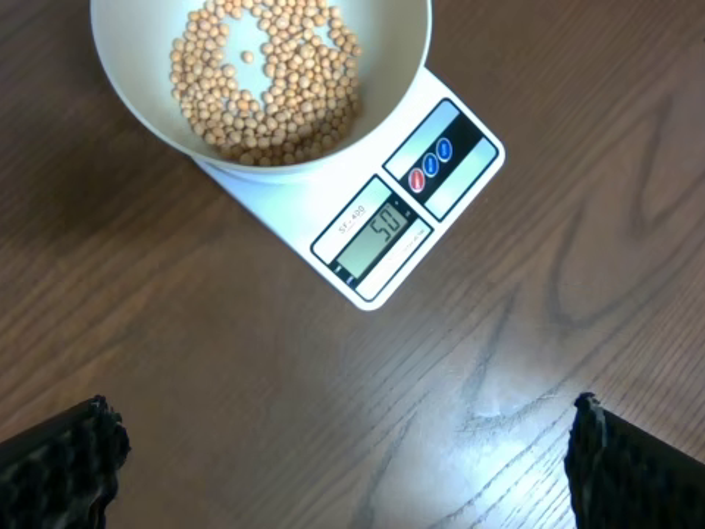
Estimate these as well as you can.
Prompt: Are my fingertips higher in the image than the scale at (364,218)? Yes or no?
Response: No.

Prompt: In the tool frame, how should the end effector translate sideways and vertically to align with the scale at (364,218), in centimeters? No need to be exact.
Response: In the end effector's frame, pointing the fingers straight at the scale at (364,218) calls for a shift of 1 cm to the right and 4 cm down.

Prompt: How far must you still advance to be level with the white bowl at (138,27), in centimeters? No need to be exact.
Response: To be level with the white bowl at (138,27), the gripper must still advance 21 cm.

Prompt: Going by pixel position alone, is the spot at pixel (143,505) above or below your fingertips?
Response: The spot at pixel (143,505) appears below the fingertips in the photo.

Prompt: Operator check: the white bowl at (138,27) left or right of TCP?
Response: With the gripper as reference, the white bowl at (138,27) sits to the left.

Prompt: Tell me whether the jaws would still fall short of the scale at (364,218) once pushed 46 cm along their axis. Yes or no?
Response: No.

